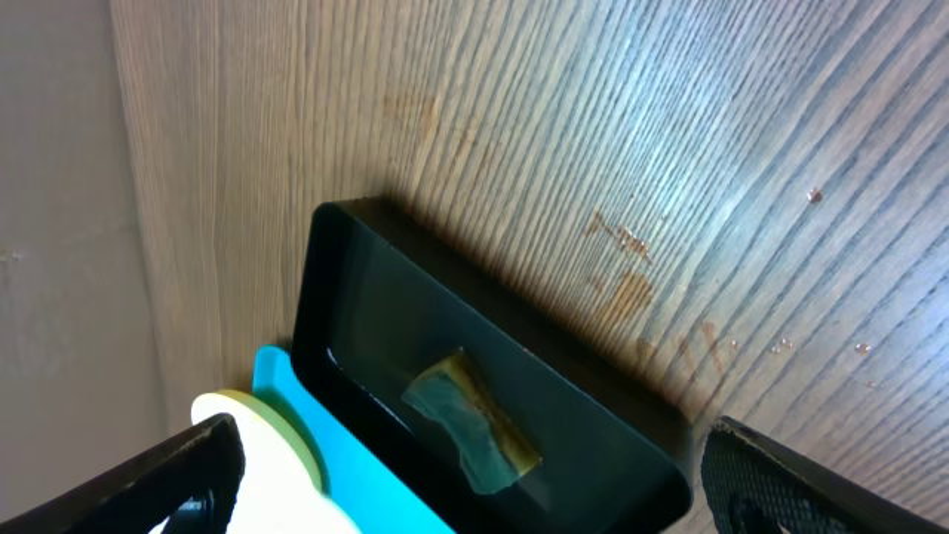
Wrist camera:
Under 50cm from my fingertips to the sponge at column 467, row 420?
yes
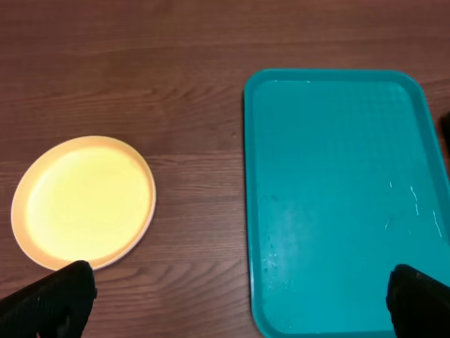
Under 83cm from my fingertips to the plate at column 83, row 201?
yes
